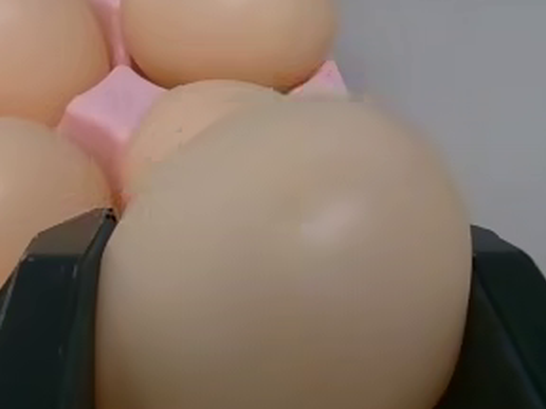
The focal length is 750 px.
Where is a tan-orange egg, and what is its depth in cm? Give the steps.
Pixel: (289, 260)
Endpoints: (99, 311), (465, 311)
Apparent size = 465 - 99 = 366 px
True size: about 3.7 cm
Distance = focal length * true size / apparent size = 750 * 3.7 / 366 = 7.6 cm
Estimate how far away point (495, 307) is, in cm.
7.2
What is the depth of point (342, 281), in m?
0.069
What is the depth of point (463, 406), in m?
0.075
